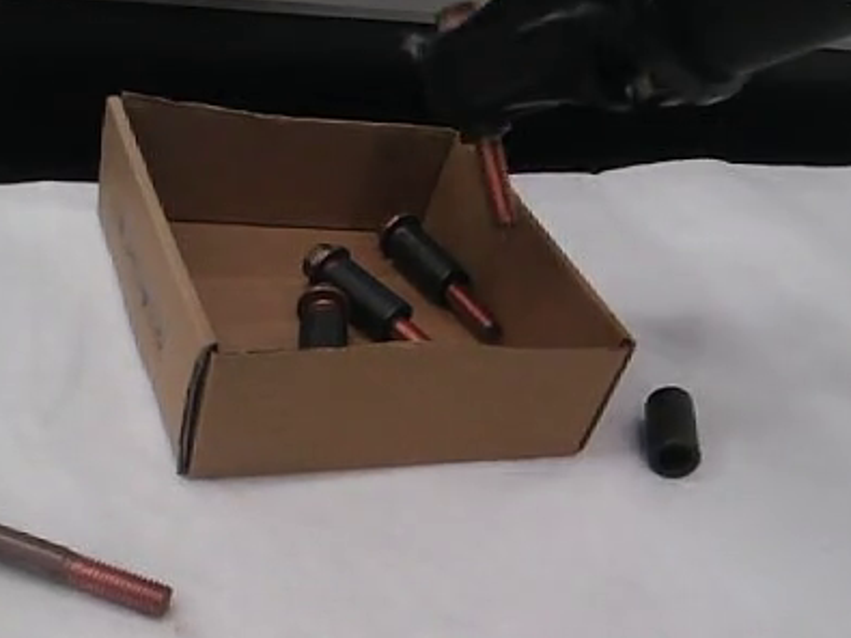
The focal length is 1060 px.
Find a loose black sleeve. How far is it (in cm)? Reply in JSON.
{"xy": [671, 430], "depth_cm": 38.9}
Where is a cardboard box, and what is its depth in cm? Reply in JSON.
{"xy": [408, 408], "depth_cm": 33.8}
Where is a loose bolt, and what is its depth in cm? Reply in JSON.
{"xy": [18, 544], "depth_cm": 28.3}
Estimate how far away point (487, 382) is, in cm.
34.1
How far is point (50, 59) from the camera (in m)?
0.449
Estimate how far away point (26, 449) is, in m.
0.323
